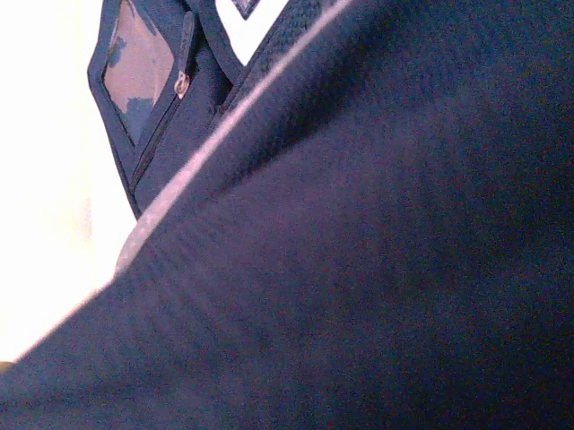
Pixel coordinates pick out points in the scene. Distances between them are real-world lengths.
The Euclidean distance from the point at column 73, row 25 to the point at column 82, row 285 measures 42.4 cm.
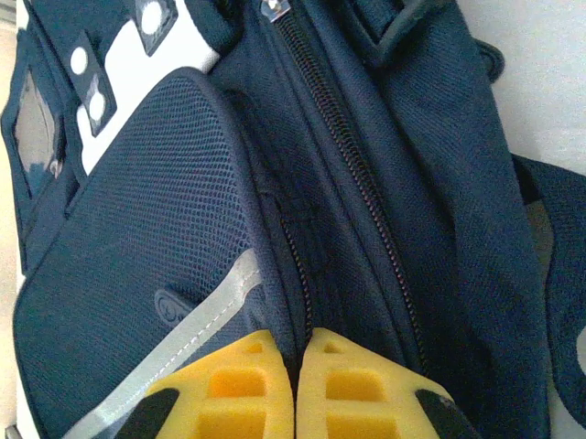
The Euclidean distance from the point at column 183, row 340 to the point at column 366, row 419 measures 8.8 cm.
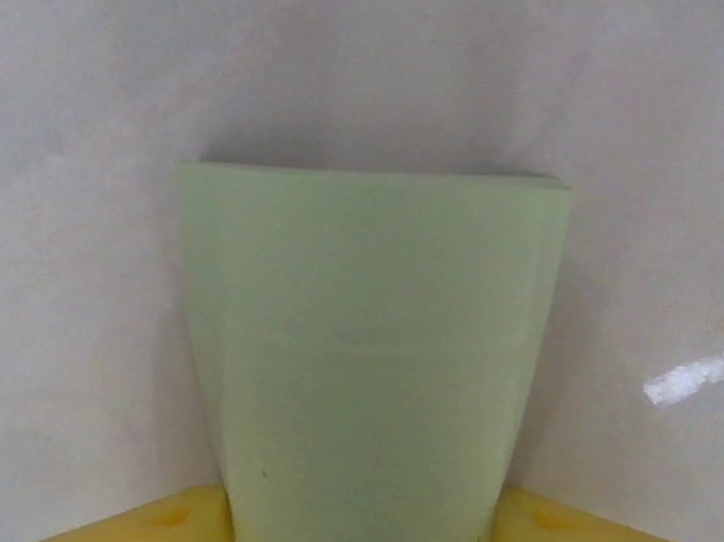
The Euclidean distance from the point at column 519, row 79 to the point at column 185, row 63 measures 3.9 cm.
